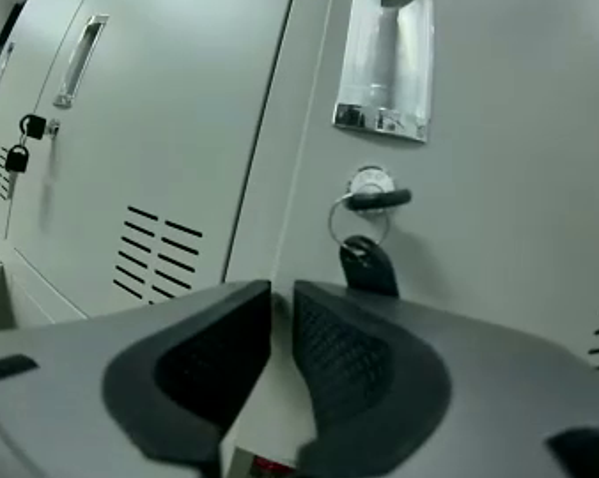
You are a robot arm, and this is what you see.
Tell me which of the point at (108, 80) and the recessed handle seen at (383, 69) sits nearer to the lens.
Answer: The recessed handle seen at (383, 69) is nearer the lens.
Of the point at (296, 78) and the point at (514, 282), which one is farther from the camera?
Answer: The point at (296, 78).
Range to the key seen at (373, 202)?
Answer: The camera is 11.5 centimeters from the key seen at (373, 202).
Looking at this photo, what's the depth of the point at (474, 16)?
Answer: Looks like 10.1 centimeters.
Give me the direct distance from the key seen at (373, 202) to the recessed handle seen at (383, 69).
Answer: Somewhere around 6.8 centimeters.
